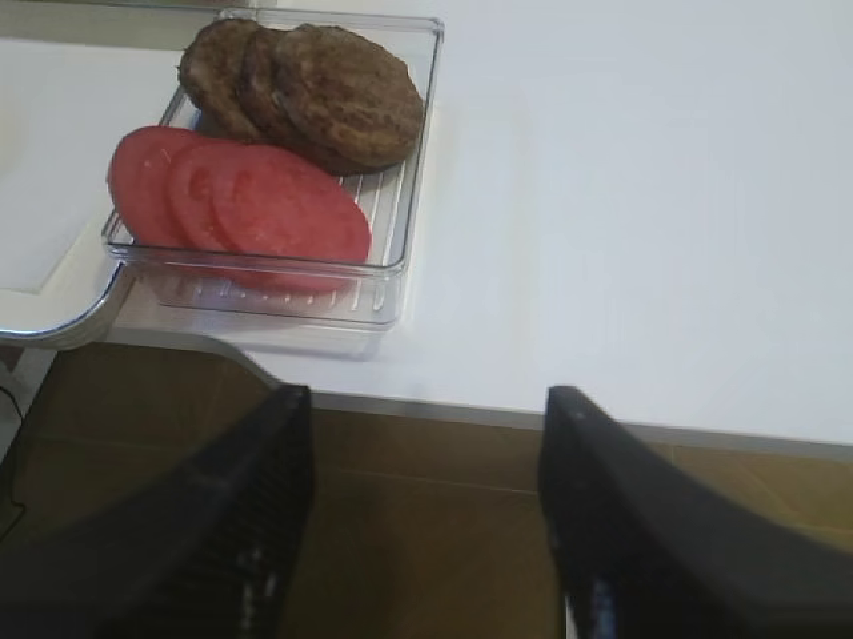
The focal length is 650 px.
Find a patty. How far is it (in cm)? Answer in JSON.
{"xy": [348, 93], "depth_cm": 35.8}
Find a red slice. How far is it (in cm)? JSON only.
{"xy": [143, 153], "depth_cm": 29.7}
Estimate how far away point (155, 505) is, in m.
0.075
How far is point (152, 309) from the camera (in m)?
0.318
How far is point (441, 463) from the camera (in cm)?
108.4
